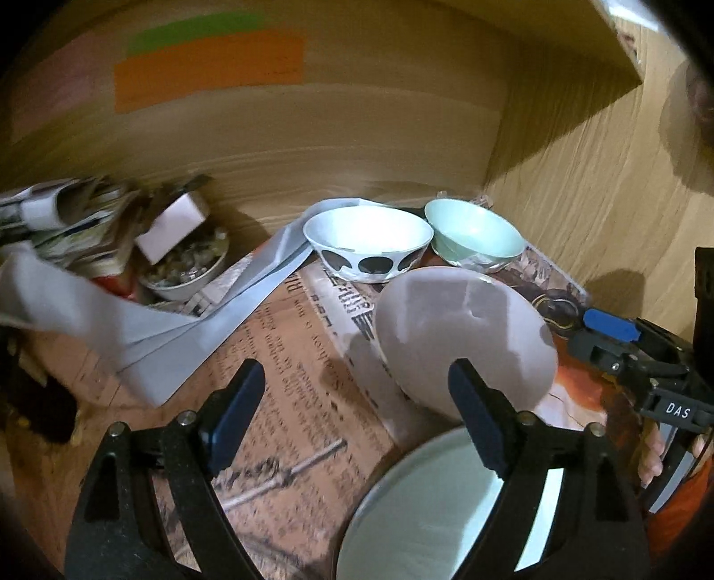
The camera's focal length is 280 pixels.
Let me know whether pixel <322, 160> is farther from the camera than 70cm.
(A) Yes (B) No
B
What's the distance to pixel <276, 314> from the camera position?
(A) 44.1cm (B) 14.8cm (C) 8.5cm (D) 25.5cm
D
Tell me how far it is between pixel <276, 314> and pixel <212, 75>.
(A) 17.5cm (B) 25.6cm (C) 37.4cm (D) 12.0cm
B
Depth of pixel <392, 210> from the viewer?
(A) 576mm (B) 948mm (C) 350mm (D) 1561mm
C
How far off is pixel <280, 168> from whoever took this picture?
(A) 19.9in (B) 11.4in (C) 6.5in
B
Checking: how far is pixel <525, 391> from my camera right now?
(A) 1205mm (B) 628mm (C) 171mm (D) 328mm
C
